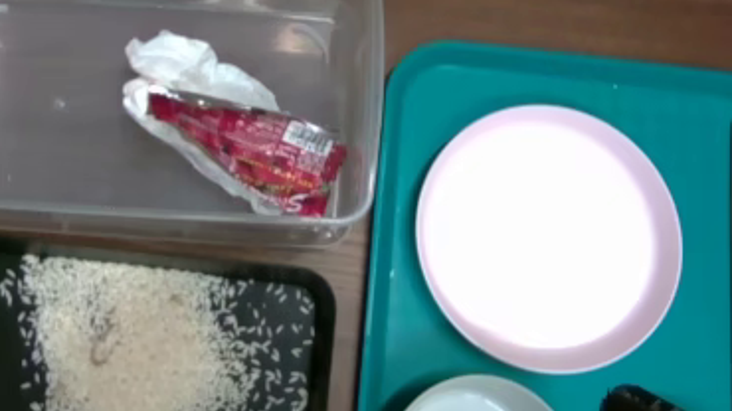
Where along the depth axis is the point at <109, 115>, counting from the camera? 44.8 cm.
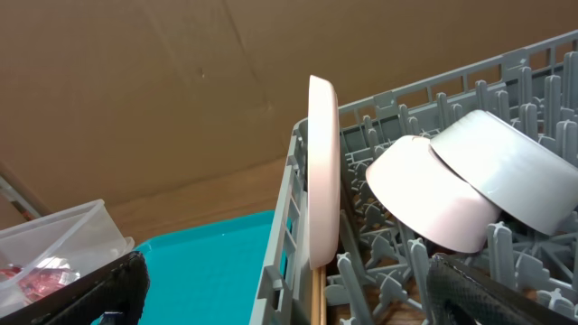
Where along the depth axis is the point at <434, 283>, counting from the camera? 9.1 cm.
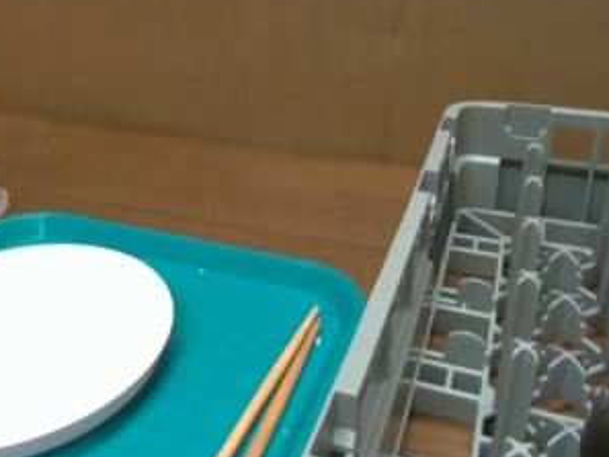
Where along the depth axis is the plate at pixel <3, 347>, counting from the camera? 39.1 cm.
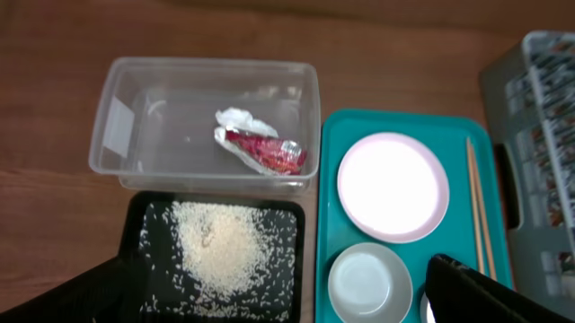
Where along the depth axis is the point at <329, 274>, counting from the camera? 45.7 cm.
